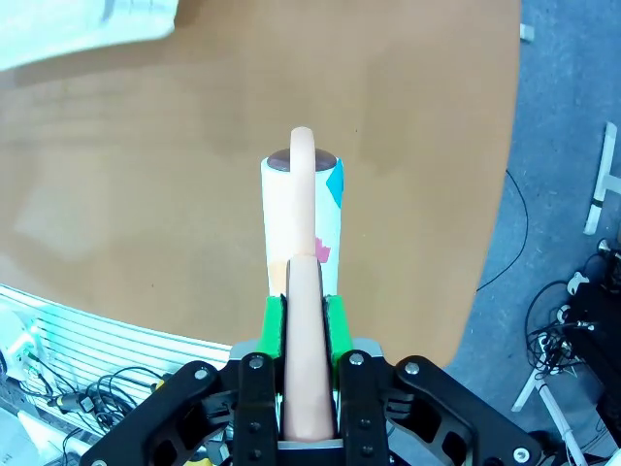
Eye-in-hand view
| the surface at column 473, row 25 distance from viewpoint | 34.1 cm. |
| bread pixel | No bread visible. |
| the surface at column 427, row 298 camera range | 45.8 cm. |
